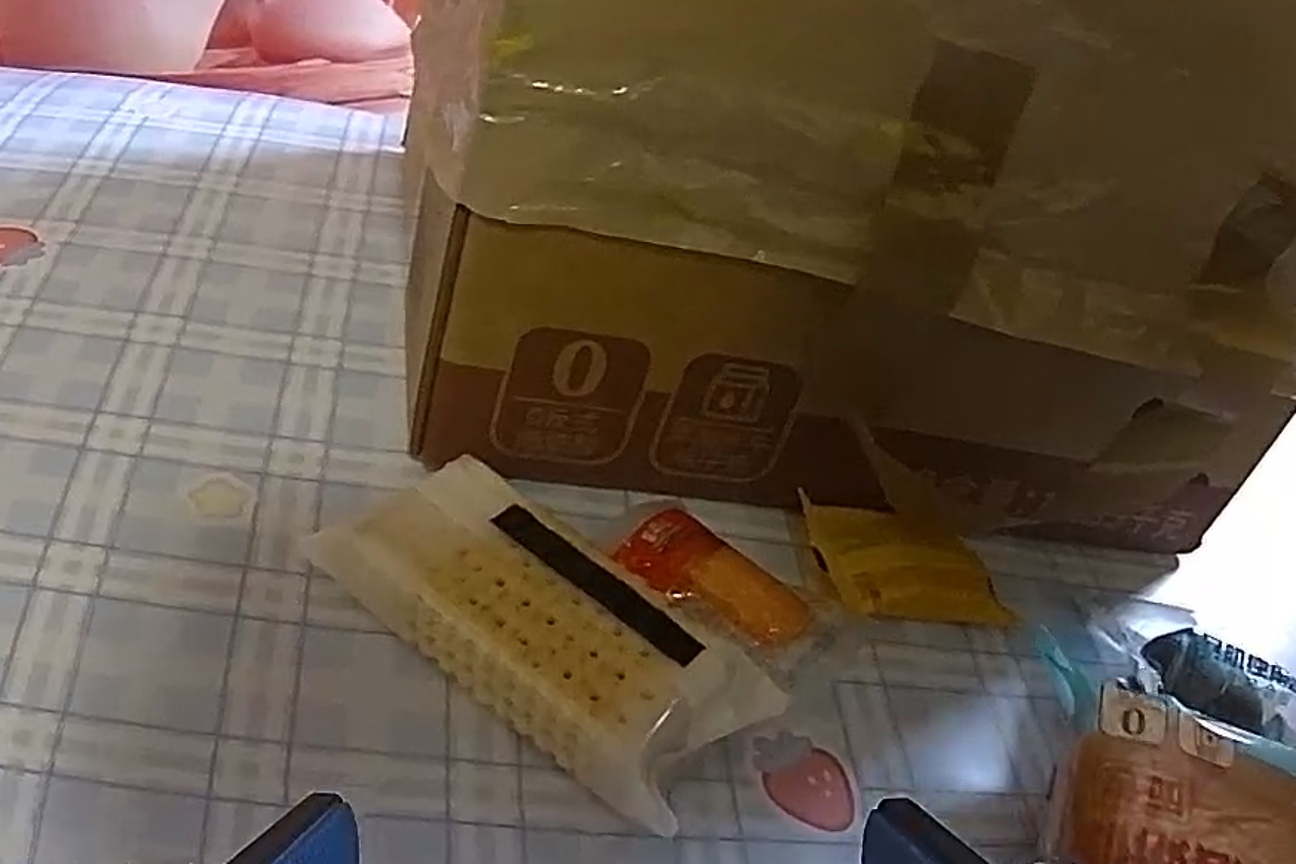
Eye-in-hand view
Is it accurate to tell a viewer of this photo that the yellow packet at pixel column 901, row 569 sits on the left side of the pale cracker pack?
no
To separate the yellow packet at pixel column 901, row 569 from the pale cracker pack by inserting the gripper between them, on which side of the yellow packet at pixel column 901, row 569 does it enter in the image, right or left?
left
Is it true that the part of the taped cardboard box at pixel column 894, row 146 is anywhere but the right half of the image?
no
